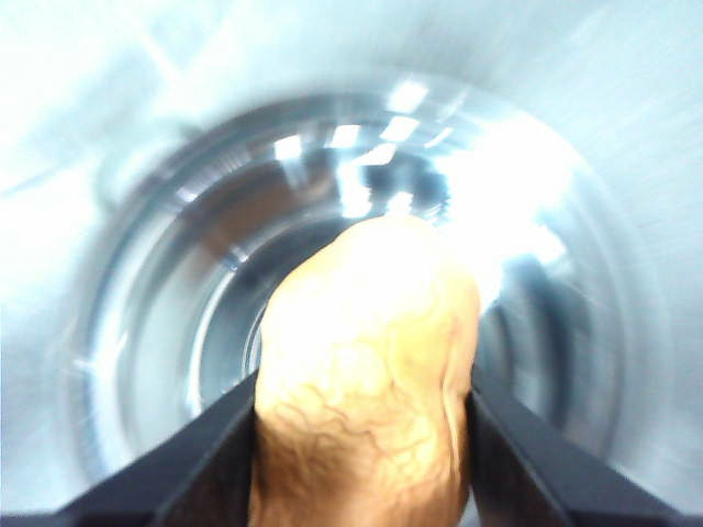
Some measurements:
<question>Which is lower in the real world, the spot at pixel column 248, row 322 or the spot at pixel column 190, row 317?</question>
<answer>the spot at pixel column 248, row 322</answer>
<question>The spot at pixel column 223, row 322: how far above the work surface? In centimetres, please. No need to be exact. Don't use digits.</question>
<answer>four centimetres</answer>
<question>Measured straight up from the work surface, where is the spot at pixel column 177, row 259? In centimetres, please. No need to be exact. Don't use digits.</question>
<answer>eight centimetres</answer>
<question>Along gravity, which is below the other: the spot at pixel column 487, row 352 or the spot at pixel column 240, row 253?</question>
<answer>the spot at pixel column 487, row 352</answer>
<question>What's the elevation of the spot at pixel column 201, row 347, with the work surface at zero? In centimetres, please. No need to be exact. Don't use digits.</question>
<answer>five centimetres</answer>
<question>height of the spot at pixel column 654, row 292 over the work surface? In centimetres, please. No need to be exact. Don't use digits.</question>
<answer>zero centimetres</answer>
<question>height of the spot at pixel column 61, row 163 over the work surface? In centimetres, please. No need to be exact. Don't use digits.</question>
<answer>zero centimetres</answer>
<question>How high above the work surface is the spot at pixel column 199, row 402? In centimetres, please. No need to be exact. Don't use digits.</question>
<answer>five centimetres</answer>
